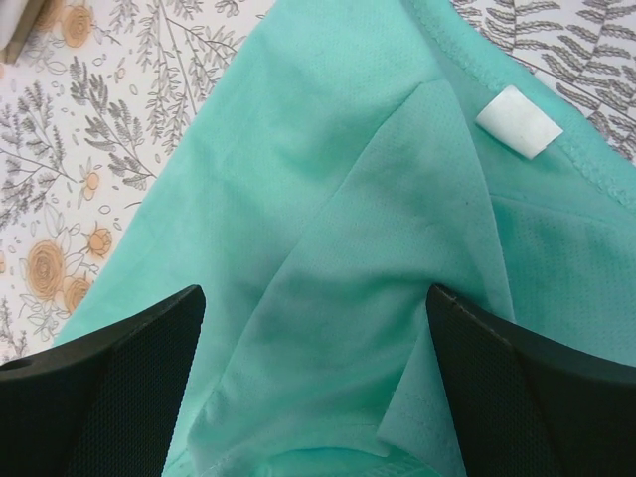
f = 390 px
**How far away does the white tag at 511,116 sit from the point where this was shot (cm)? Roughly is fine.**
about 13 centimeters

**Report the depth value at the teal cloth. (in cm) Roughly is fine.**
about 16 centimeters

